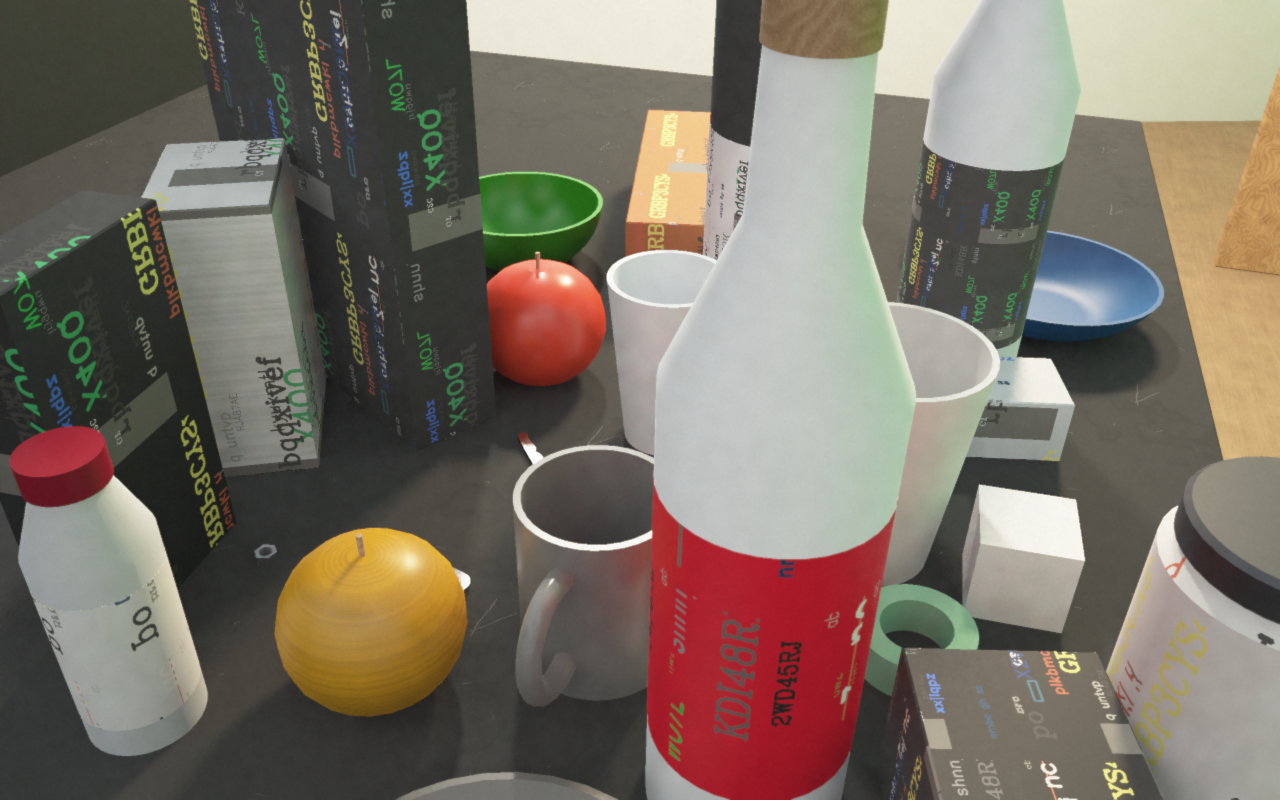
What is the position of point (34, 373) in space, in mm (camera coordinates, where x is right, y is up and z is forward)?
(-224, 10, 395)

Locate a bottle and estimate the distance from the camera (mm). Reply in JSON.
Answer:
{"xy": [105, 595], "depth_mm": 380}

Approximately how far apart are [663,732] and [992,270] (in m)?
0.345

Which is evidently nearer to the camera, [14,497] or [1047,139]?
[14,497]

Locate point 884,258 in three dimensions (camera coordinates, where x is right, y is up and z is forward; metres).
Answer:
(0.187, 0.108, 0.815)

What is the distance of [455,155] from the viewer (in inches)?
20.89

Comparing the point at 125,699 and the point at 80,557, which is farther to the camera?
the point at 125,699

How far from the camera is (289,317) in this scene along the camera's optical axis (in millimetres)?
531

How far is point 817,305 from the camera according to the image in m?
0.276

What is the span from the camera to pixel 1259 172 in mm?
2460

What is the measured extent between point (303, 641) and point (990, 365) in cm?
30.8

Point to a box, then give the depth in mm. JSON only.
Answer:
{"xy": [245, 299], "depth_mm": 521}

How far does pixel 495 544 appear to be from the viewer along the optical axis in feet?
1.747

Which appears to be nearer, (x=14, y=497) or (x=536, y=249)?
(x=14, y=497)

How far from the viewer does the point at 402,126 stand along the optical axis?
503 millimetres

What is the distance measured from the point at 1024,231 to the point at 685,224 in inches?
8.85

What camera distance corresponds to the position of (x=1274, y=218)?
250.1cm

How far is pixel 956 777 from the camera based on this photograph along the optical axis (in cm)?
33.9

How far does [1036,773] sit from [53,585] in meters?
0.338
